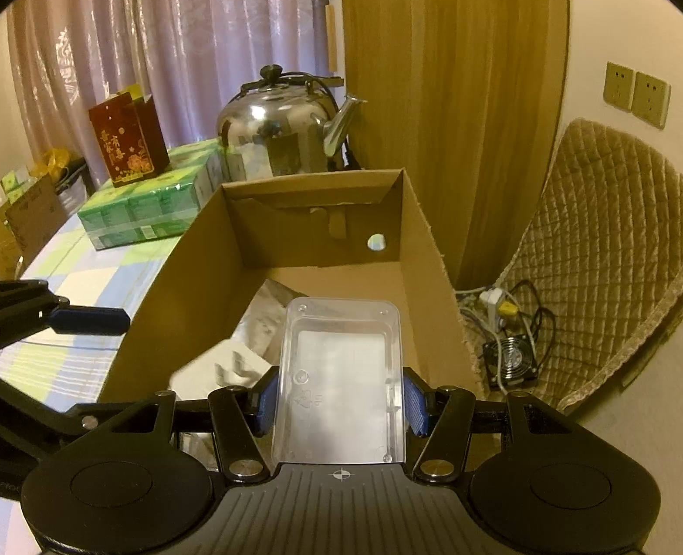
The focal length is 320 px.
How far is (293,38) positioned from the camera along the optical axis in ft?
3.601

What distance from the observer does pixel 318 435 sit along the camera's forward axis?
0.108m

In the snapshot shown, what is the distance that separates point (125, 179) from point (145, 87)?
1.053 m

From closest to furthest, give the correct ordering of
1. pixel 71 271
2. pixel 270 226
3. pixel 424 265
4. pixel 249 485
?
pixel 249 485 < pixel 424 265 < pixel 270 226 < pixel 71 271

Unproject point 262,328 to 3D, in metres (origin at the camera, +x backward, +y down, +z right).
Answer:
(-0.237, 0.038, -0.059)

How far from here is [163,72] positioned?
1113 millimetres

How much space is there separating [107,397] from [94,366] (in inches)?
9.42

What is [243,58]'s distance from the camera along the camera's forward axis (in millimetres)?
1145

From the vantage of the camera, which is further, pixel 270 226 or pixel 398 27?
pixel 398 27

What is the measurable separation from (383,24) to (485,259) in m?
0.663

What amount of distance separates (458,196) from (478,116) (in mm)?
202

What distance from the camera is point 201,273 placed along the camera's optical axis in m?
0.300

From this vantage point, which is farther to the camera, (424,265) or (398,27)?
(398,27)

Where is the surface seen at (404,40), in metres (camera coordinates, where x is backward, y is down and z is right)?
(-0.497, -0.456, 0.121)

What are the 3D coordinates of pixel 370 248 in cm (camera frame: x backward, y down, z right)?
(-40.5, -3.7, 3.7)

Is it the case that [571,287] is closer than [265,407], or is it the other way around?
[265,407]

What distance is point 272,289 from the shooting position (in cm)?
27.8

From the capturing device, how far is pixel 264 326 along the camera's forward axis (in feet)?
0.783

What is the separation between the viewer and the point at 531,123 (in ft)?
1.969

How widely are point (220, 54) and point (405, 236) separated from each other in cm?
136.8

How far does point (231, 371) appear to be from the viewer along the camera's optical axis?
0.203 metres

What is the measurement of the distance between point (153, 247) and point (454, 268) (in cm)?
74.8

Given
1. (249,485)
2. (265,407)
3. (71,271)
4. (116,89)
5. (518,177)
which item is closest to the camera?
(249,485)
